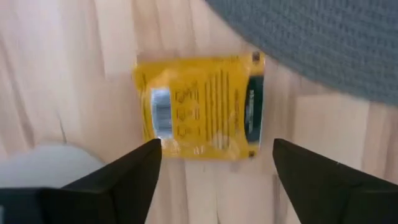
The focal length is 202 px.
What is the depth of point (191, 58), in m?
0.119
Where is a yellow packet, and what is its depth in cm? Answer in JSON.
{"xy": [200, 104], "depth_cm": 11.5}
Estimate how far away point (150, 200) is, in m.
0.091
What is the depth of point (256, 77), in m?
0.110
